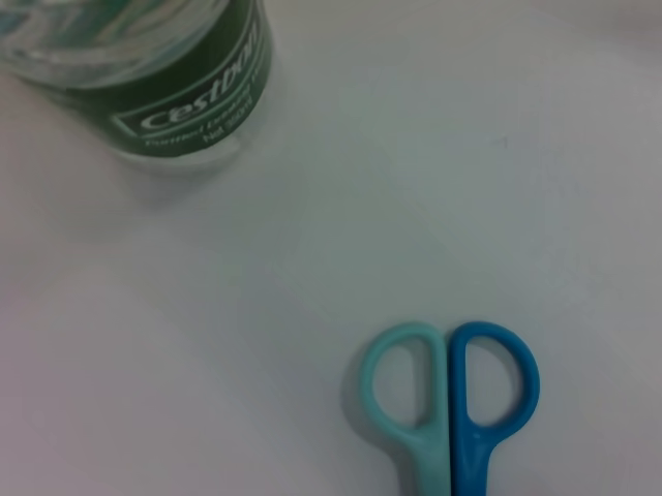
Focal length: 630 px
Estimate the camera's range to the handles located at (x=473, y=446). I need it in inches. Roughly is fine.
7 inches
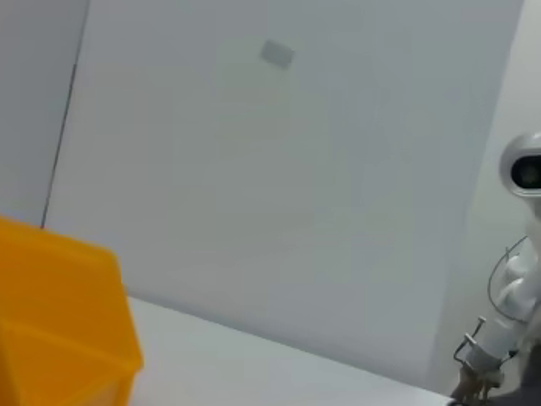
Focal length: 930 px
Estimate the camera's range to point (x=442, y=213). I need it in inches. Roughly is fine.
34 inches
